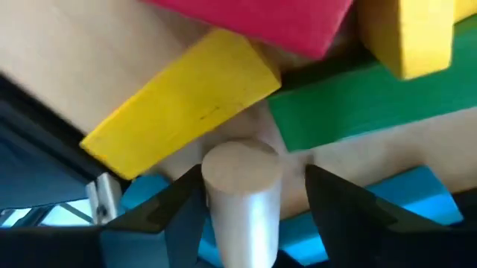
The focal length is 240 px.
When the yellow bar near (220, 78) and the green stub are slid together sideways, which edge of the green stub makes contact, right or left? left
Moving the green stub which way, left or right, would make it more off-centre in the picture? right
